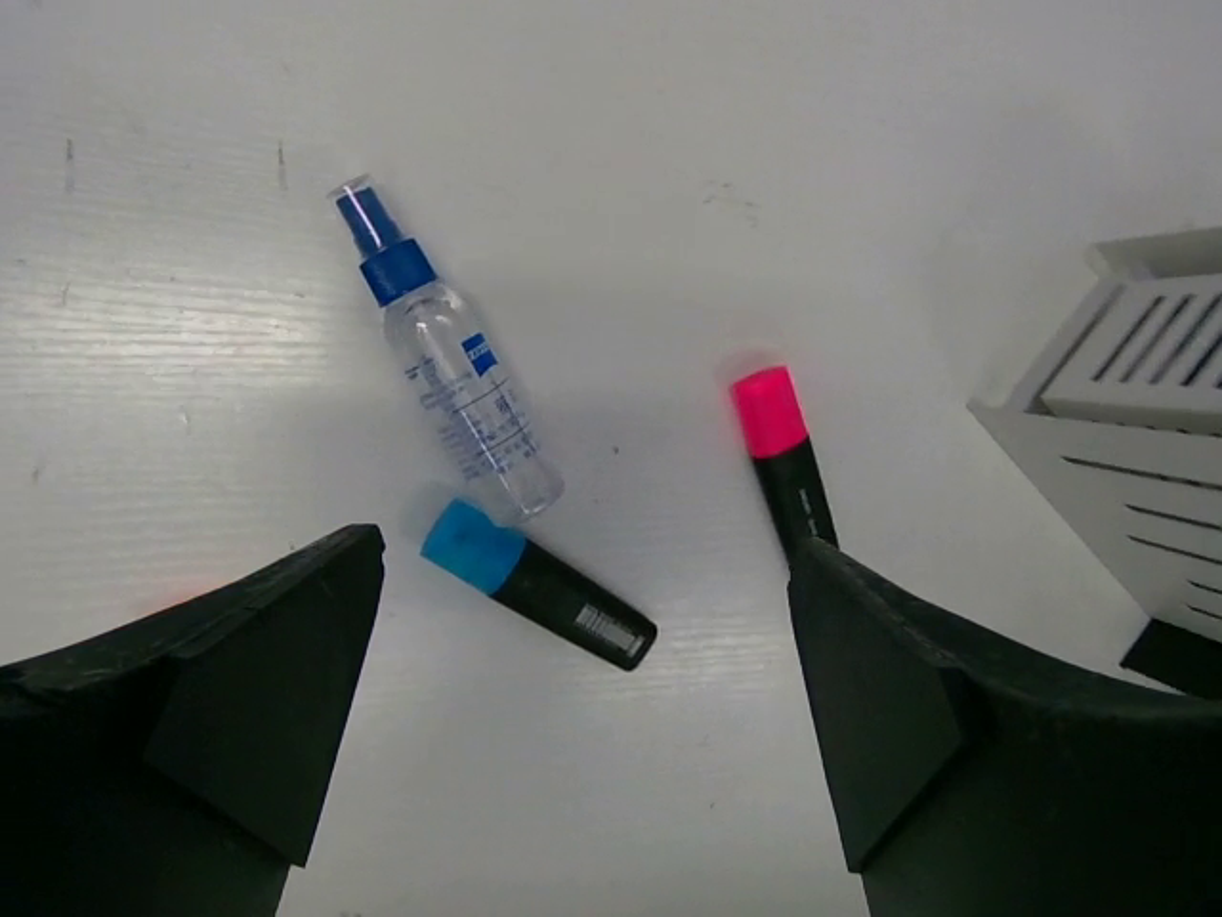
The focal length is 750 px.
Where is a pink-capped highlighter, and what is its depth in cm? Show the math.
Position in the image: (766, 400)
Opposite edges: (756, 471), (814, 453)
Size in the image = sqrt((814 - 756)^2 + (471 - 453)^2) = 61 px
Real size: about 2.7 cm
Depth = focal length * real size / size in the image = 750 * 2.7 / 61 = 33.2 cm
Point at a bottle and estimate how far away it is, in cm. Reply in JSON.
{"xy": [468, 392], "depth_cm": 26.7}
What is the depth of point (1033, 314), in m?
0.368
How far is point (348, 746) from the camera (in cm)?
29.9
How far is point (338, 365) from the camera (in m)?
0.277
